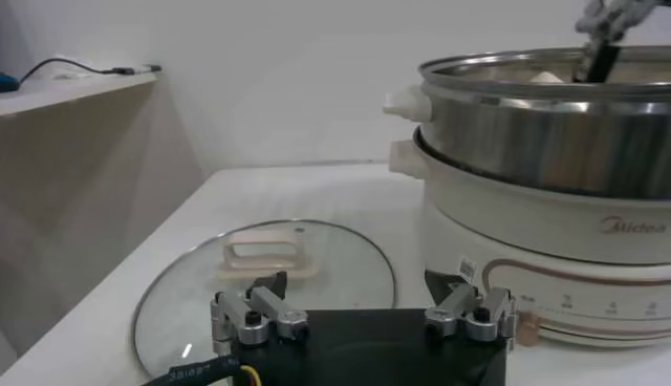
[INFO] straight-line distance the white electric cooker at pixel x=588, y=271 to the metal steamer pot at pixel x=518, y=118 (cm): 13
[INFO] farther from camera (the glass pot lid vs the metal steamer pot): glass pot lid
